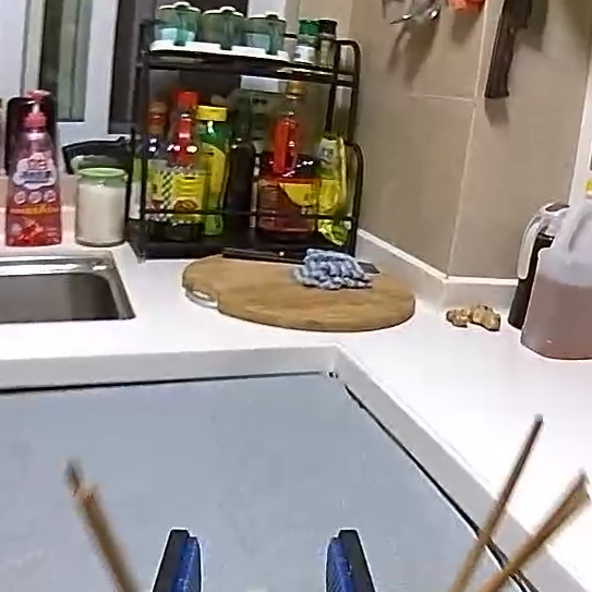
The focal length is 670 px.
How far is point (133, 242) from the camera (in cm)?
117.4
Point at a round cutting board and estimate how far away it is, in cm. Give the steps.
Position in the image: (249, 289)
Edges: (184, 285), (413, 309)
Size in the image = sqrt((413 - 184)^2 + (309 - 285)^2) = 230 px
True size: about 33.5 cm
Depth = focal length * true size / size in the image = 670 * 33.5 / 230 = 97.6 cm
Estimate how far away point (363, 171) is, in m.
1.168
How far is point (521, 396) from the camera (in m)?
0.746
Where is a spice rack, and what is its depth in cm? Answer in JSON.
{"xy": [206, 62], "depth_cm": 107.6}
